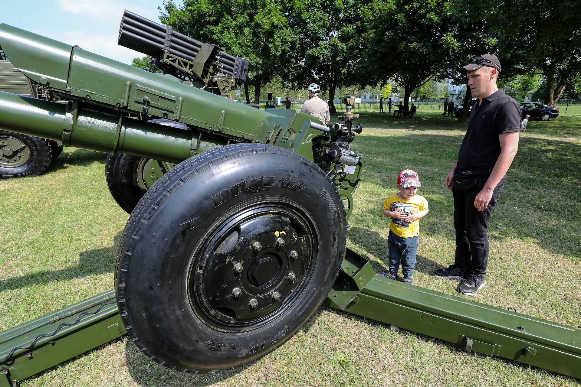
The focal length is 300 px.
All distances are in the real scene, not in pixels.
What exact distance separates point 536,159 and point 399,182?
8.58 metres

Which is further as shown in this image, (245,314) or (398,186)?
(398,186)

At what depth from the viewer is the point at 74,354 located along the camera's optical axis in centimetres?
206

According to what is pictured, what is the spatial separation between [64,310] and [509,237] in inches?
197

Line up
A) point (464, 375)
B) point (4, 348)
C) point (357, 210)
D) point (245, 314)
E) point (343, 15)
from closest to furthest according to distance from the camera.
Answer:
point (245, 314)
point (4, 348)
point (464, 375)
point (357, 210)
point (343, 15)

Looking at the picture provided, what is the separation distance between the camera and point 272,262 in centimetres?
153

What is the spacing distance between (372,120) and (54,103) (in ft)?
76.9

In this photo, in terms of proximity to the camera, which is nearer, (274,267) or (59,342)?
(274,267)

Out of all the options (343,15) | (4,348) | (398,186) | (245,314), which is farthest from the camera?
(343,15)

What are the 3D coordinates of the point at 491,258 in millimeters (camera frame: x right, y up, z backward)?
(2442, -791, -3670)

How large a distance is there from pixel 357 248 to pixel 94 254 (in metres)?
3.24

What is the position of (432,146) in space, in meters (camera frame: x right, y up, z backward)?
(5.24, 1.75, -11.18)

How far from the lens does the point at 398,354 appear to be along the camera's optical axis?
228 centimetres

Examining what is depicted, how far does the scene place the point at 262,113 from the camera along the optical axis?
1.97 m

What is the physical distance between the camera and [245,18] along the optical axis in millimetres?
24672

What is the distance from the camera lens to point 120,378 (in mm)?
2105

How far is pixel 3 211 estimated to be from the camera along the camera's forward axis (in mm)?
4805

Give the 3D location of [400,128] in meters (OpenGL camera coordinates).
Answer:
(6.31, 3.72, -17.36)

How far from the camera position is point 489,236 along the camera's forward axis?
419 cm

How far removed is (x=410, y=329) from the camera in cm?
236

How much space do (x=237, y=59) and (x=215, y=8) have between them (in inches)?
899

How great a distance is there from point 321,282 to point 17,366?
1.93 meters
